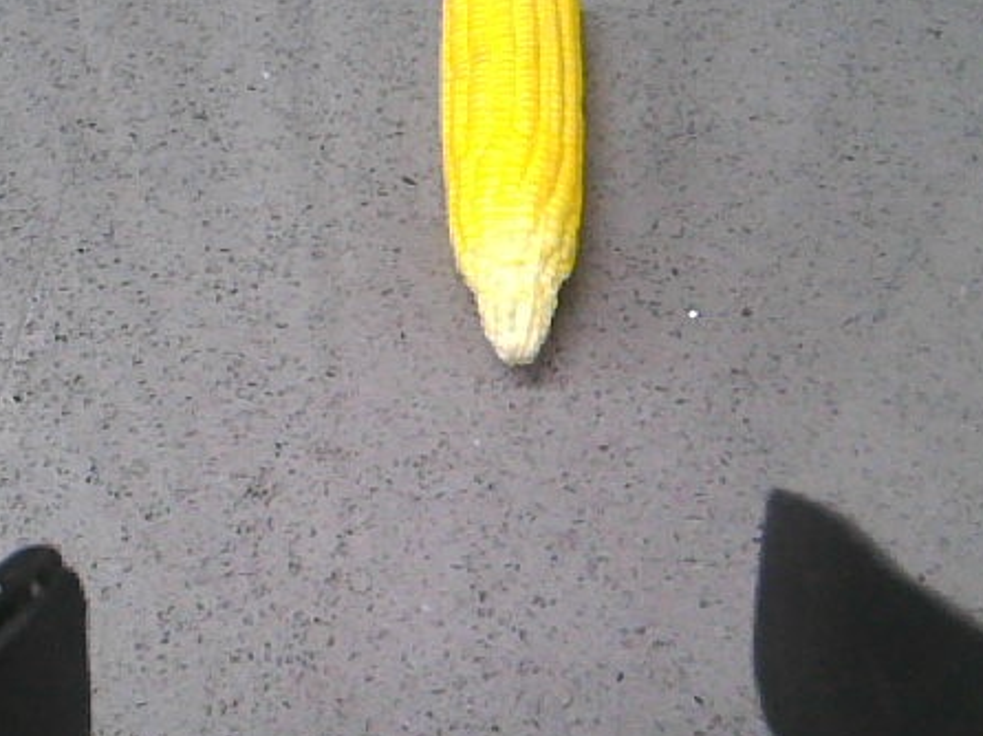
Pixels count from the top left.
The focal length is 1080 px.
Camera view: the corn left or right of the gripper?
right
If the end effector travels 50 cm straight along where it's pointed, does it stop short of the corn? Write 1 for yes and 0 for no.
0
For the corn, give the up-or-down offset from the gripper's boresight in the wrist image. I need it in cm.
up: 0.7 cm
